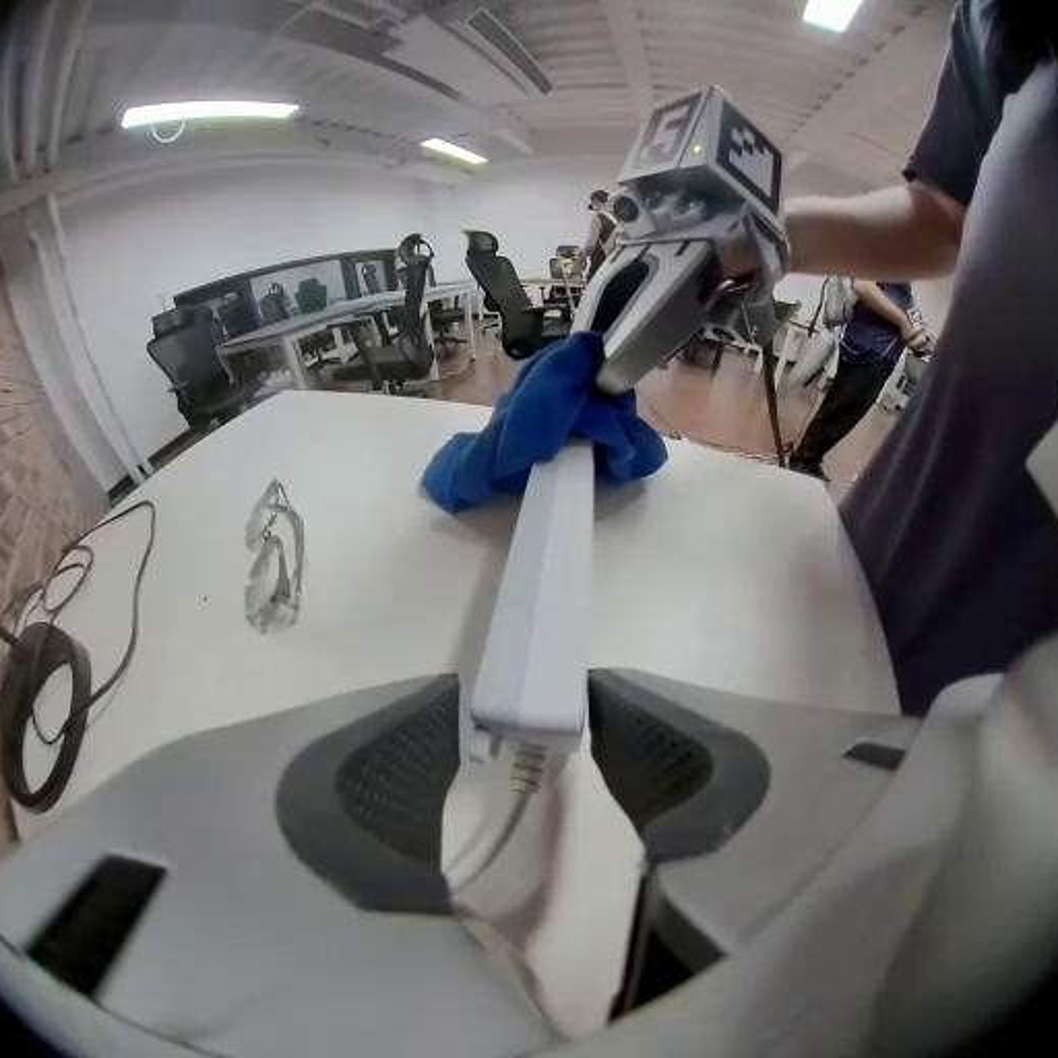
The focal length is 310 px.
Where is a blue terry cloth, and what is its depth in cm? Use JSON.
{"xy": [554, 401], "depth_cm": 15.3}
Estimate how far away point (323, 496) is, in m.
0.239
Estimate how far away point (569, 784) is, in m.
0.103
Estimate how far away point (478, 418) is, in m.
0.333
